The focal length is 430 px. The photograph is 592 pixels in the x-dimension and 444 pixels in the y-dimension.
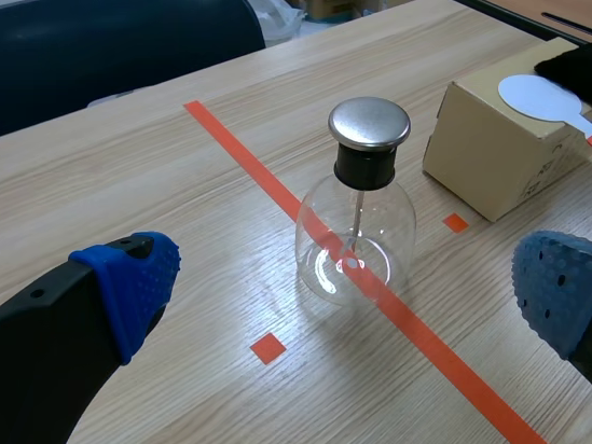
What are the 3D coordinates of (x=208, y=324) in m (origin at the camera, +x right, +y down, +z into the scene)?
(-0.068, 0.081, 0.332)

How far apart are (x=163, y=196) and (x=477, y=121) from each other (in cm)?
30.1

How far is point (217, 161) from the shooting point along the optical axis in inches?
17.95

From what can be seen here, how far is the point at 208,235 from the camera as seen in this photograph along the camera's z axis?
391 millimetres

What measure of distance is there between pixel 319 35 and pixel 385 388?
20.77 inches

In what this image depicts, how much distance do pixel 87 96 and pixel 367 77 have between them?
1.219 ft

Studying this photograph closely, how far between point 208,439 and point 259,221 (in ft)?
0.629

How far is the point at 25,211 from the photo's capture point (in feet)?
1.339

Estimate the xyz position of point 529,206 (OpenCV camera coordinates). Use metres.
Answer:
(0.236, -0.016, 0.417)

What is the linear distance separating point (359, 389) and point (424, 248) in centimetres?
14.6

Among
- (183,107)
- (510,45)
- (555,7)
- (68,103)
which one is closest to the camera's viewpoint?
(183,107)

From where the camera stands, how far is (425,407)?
28.9 centimetres

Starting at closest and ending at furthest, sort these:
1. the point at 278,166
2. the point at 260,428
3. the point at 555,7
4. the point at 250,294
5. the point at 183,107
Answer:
the point at 260,428, the point at 250,294, the point at 278,166, the point at 183,107, the point at 555,7

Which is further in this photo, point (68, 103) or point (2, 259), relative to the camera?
point (68, 103)

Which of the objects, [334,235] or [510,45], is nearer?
[334,235]

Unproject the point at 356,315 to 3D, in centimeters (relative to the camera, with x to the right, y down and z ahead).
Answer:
(4.8, 7.5, 33.7)

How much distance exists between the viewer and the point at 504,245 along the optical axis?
0.384 metres

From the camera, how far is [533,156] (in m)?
0.340

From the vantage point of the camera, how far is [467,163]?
1.297ft

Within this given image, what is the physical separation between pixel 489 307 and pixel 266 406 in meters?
0.195

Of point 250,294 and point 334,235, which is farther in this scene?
point 250,294

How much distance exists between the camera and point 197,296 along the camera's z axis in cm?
34.9

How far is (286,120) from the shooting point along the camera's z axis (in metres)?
0.503
